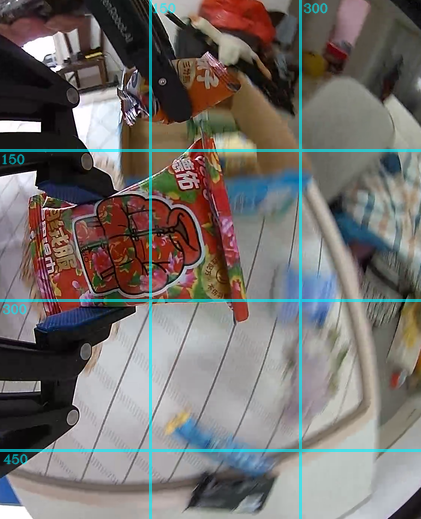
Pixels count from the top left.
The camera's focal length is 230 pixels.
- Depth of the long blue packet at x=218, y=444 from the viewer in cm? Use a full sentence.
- The long blue packet at x=218, y=444 sits 22.2 centimeters from the camera.
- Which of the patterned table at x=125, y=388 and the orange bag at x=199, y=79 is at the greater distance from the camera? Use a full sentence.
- Given the patterned table at x=125, y=388 and the orange bag at x=199, y=79, the farther one from the lens is the patterned table.
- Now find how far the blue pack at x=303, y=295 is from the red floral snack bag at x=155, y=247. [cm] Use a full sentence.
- distance from the red floral snack bag at x=155, y=247 to the blue pack at x=303, y=295 is roughly 24.4 centimeters
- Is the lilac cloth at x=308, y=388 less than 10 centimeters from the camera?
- No
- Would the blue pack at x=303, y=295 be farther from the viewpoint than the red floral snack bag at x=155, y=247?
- Yes
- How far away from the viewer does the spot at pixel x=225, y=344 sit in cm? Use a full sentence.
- The distance from the camera to the spot at pixel x=225, y=344 comes out to 28.3 centimeters.
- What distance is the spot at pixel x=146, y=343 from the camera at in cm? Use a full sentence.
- From the lens, the spot at pixel x=146, y=343 is about 26.7 centimeters away.
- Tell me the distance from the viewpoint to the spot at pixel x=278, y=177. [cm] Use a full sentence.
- The distance from the camera to the spot at pixel x=278, y=177 comes out to 24.6 centimeters.
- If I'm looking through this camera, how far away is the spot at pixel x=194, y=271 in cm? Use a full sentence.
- The spot at pixel x=194, y=271 lies at roughly 9.7 centimeters from the camera.
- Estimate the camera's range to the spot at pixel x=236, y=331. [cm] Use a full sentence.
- The distance from the camera to the spot at pixel x=236, y=331 is 29.1 centimeters.
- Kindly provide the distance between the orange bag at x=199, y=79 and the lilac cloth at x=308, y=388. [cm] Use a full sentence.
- The actual distance between the orange bag at x=199, y=79 and the lilac cloth at x=308, y=388 is close to 35.0 centimeters.
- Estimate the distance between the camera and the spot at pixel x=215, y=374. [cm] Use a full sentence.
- The spot at pixel x=215, y=374 lies at roughly 26.6 centimeters from the camera.
